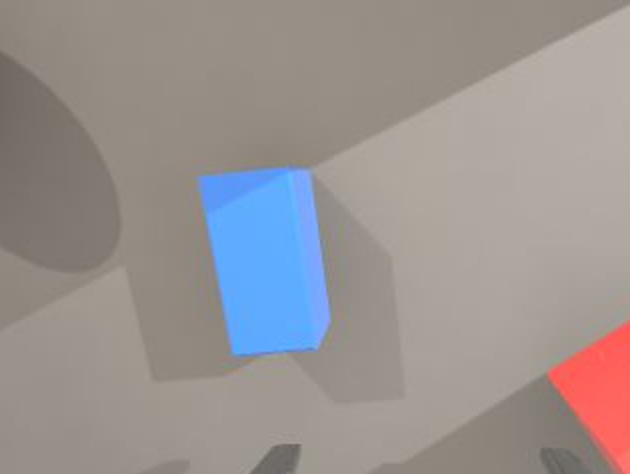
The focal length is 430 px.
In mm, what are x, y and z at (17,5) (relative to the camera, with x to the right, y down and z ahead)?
(-93, -73, 169)

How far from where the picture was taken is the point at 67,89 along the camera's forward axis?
170mm

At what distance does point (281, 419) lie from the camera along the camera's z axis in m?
0.171

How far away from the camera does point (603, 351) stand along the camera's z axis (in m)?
0.138

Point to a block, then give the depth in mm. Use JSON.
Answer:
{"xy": [267, 259], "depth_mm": 131}

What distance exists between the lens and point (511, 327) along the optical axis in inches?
5.92

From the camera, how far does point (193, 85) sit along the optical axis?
162 mm

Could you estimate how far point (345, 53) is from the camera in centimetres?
15.1

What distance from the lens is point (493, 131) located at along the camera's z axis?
0.145 meters

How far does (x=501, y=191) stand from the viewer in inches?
5.76
